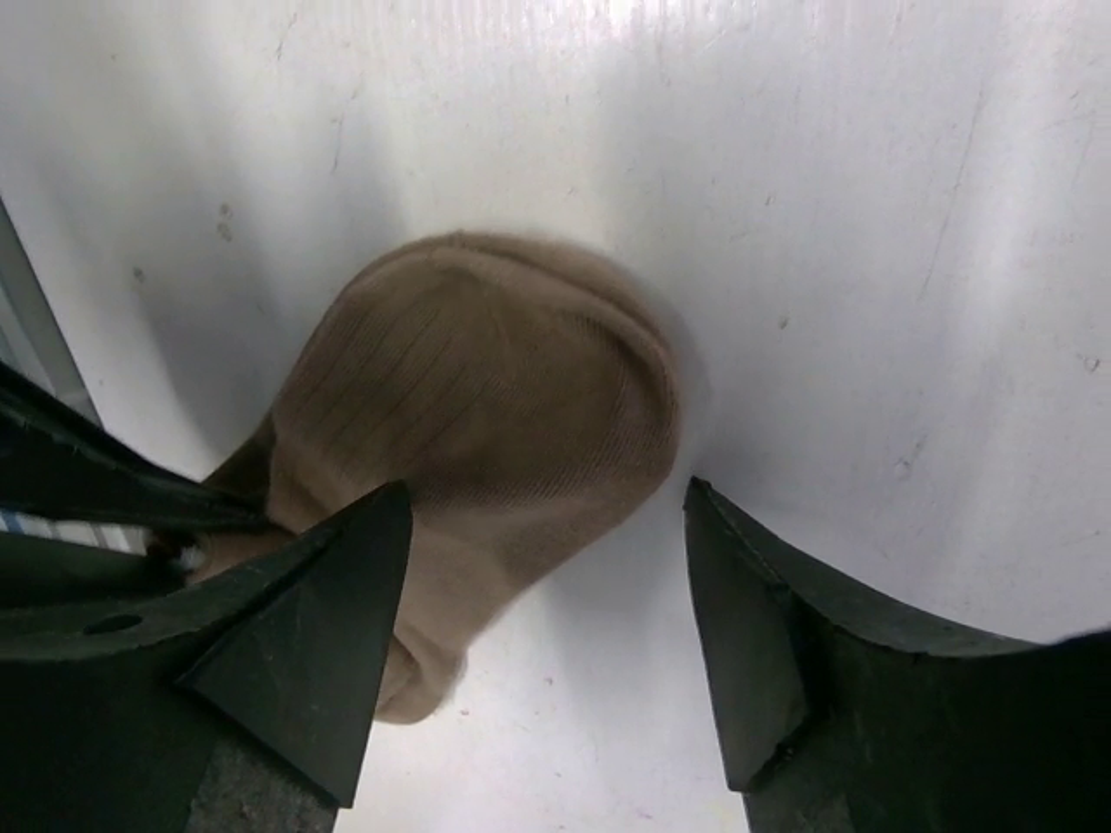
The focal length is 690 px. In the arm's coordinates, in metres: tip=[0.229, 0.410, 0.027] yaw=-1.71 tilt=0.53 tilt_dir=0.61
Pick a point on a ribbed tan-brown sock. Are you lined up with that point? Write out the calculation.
Ribbed tan-brown sock: pixel (488, 372)
Spot straight below the gripper: (545, 497)
Offset right in the picture ≈ -0.014 m
Offset up in the picture ≈ 0.027 m
Picture right, in the arm's axes = (cos(yaw), sin(yaw)) = (cos(-1.71), sin(-1.71)) = (-0.139, -0.990)
Picture up, in the arm's axes = (-sin(yaw), cos(yaw)) = (0.990, -0.139)
Move = offset right × picture right + offset up × picture up = -0.014 × (-0.139, -0.990) + 0.027 × (0.990, -0.139) = (0.029, 0.010) m
New position = tip + move = (0.229, 0.410) + (0.029, 0.010) = (0.258, 0.420) m
Distance to move = √(0.029² + 0.010²) = 0.031 m
Lined up (within 0.02 m)? 0.031 ≥ 0.02, so no
